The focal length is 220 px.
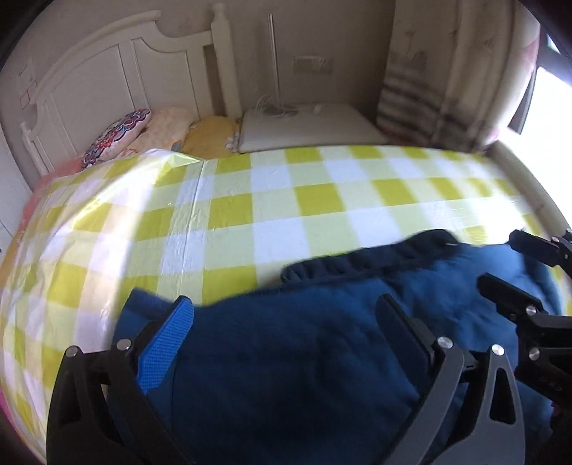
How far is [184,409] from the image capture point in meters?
0.117

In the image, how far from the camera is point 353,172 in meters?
0.314

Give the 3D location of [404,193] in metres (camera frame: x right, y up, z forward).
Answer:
(0.175, 0.060, 0.287)

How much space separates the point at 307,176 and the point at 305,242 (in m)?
0.115

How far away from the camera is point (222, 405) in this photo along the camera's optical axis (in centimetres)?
12.3

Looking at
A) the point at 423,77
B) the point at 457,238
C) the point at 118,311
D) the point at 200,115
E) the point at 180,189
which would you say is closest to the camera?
the point at 118,311

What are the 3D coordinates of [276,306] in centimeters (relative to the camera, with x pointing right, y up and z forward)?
(-0.8, -5.9, 17.5)

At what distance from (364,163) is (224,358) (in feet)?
1.080

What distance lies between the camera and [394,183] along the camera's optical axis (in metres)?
0.300

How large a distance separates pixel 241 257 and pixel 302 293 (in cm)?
8.3

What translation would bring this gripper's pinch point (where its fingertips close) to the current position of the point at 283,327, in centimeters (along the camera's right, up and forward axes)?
(-0.2, -3.7, 3.0)

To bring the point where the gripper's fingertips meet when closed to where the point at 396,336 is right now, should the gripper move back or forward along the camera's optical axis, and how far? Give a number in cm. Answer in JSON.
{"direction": "back", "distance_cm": 4.1}

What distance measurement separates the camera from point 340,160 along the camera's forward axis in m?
0.333

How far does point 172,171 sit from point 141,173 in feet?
0.195

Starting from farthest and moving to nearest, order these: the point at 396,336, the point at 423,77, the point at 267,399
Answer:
the point at 423,77
the point at 267,399
the point at 396,336

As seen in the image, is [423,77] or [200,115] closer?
[423,77]

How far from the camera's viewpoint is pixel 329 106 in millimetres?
866

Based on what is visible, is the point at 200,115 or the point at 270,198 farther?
the point at 200,115

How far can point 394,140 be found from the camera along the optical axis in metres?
0.728

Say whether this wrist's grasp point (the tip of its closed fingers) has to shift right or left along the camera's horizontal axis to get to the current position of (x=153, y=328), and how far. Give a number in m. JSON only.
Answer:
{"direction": "left", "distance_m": 0.055}

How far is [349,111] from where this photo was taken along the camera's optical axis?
0.839 m

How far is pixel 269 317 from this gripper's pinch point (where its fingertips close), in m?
0.051

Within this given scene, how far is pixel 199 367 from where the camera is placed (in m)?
0.143

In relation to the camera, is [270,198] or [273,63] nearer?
[270,198]

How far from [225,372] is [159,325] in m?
0.093

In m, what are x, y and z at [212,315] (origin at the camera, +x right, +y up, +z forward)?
(-0.064, -0.070, 0.176)

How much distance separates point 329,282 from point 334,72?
1.020m
